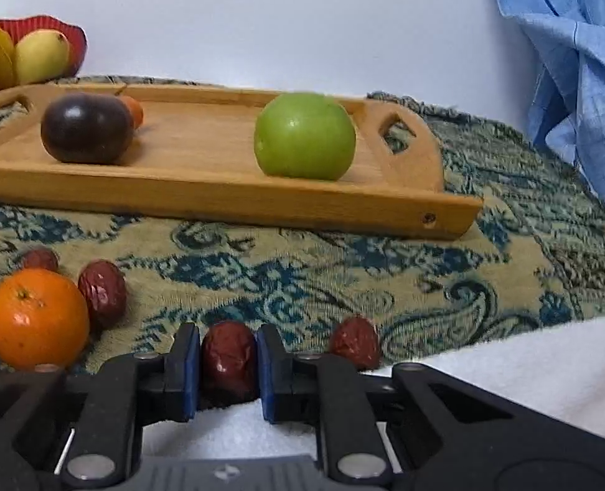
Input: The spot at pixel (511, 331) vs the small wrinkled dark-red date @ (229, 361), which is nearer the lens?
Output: The small wrinkled dark-red date @ (229, 361)
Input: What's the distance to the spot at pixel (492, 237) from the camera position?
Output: 281 mm
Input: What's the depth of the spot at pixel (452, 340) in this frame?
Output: 199 mm
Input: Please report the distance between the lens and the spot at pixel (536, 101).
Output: 728 mm
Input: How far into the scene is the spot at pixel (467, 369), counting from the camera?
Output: 158 mm
